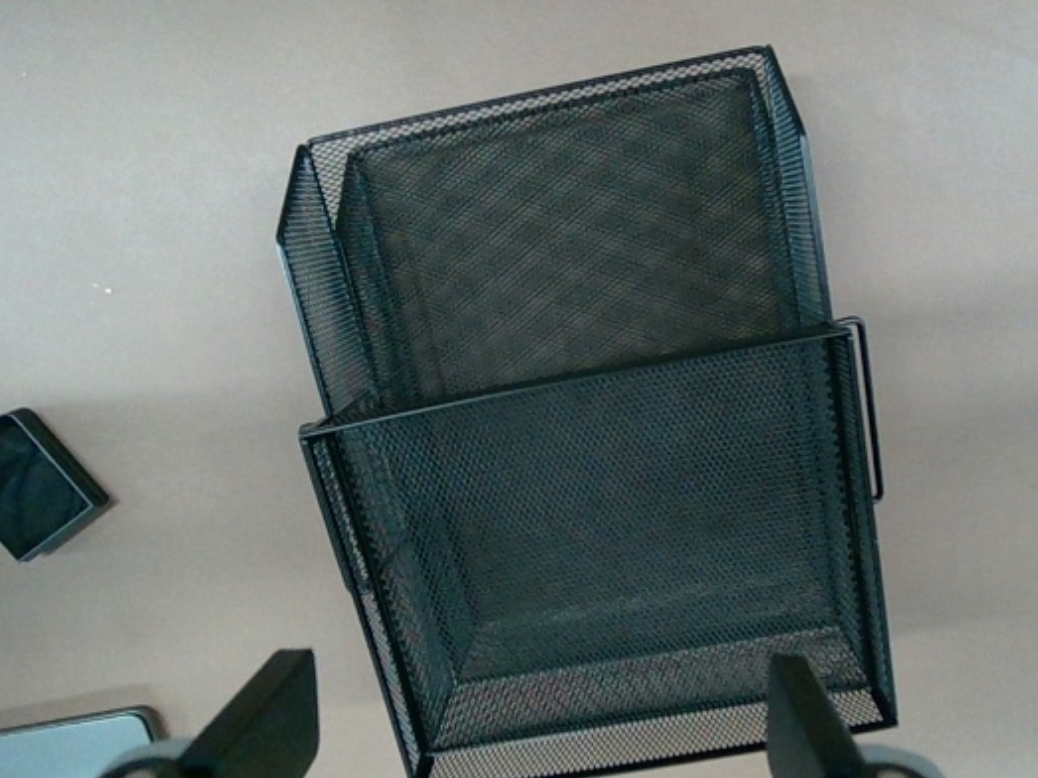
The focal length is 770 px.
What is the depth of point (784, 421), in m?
0.486
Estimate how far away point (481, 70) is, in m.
0.452
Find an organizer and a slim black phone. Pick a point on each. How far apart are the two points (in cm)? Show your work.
Organizer: at (592, 451), depth: about 49.5 cm
Slim black phone: at (24, 485), depth: about 50.5 cm
Gap in the image plane: about 37.8 cm
Depth gap = 50.5 - 49.5 = 1.0 cm
Distance = sqrt(gap in the image plane^2 + depth gap^2) = sqrt(37.8^2 + 1.0^2) = 37.8 cm
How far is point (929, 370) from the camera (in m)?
0.483
